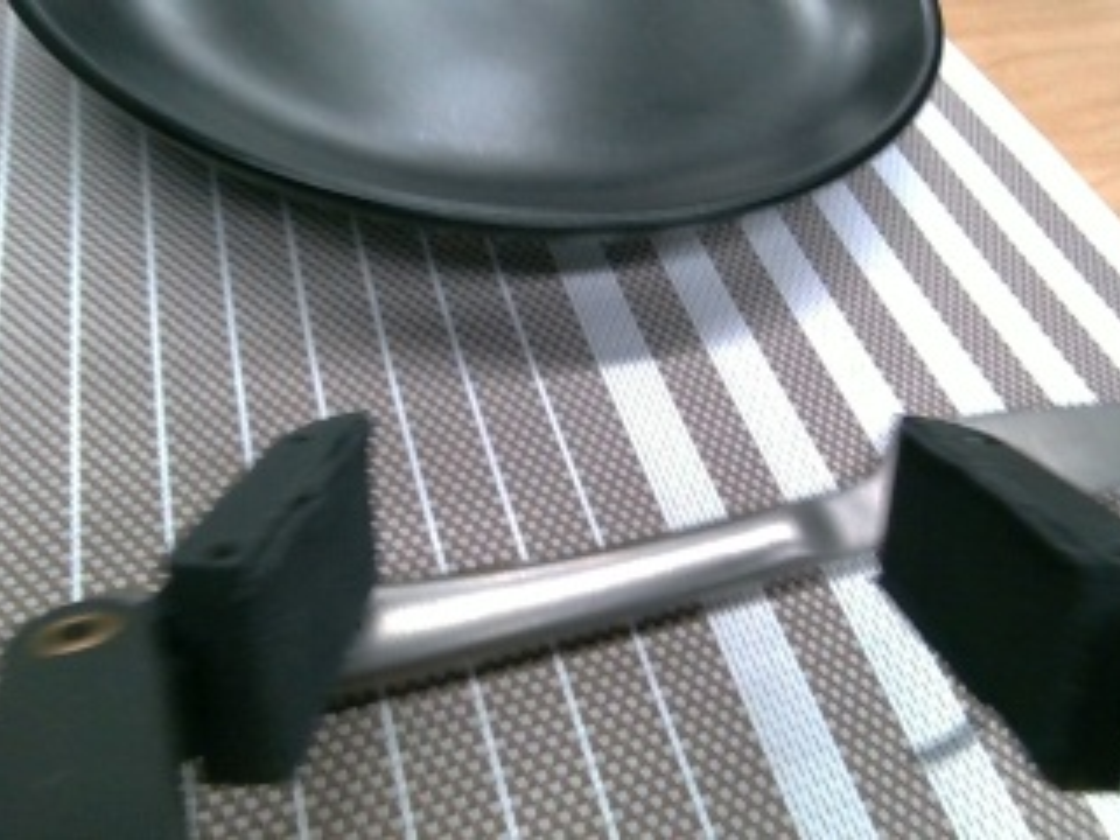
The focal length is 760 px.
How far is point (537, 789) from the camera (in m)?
0.103
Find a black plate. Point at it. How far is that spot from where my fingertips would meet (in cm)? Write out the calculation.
Where the fingertips would meet: pixel (626, 469), depth ~ 11.4 cm
Black plate: pixel (533, 113), depth ~ 17.5 cm
Ahead = object depth - fingertip depth = 17.5 - 11.4 = 6.1 cm
Right of the fingertips ~ -1.6 cm
Down from the fingertips ~ -7.8 cm
Distance = sqrt(ahead**2 + right**2 + down**2) = sqrt(6.1**2 + (-1.6)**2 + (-7.8)**2) = 10.0 cm
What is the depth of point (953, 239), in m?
0.180
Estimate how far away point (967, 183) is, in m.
0.193
